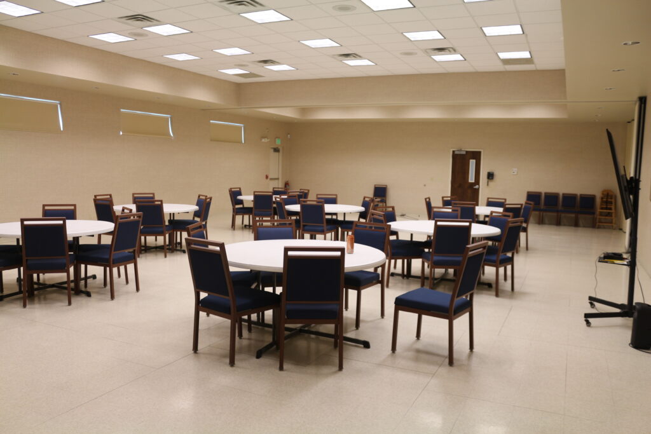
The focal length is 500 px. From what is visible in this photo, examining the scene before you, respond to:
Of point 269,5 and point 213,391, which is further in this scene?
point 269,5

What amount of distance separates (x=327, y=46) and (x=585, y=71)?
4.25 meters

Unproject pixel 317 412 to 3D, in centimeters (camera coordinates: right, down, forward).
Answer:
(-5, 121, 305)

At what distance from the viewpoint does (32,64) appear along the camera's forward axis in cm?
862

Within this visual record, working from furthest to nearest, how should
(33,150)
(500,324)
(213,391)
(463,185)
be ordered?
(463,185), (33,150), (500,324), (213,391)

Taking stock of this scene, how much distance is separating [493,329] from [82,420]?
3558mm

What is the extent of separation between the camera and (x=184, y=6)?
6.84 m

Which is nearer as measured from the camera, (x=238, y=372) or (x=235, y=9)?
(x=238, y=372)

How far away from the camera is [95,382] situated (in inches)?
134

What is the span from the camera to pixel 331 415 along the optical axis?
303cm

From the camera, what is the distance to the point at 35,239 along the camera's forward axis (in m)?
5.04

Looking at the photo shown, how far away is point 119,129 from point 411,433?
1133cm

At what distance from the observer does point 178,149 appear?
14.0m

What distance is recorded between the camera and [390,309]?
5324 mm

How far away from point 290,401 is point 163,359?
48.0 inches

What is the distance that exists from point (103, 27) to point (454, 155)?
11543mm

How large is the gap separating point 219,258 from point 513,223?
408 centimetres

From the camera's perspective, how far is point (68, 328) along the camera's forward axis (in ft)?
14.8

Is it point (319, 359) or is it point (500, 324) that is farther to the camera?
point (500, 324)

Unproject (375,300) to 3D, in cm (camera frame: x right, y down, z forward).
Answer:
(58, 96, 571)

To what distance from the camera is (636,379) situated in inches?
144

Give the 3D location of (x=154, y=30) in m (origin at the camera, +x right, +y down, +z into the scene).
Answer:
(-2.83, -3.10, 8.21)

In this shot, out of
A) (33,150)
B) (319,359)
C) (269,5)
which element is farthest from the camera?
(33,150)
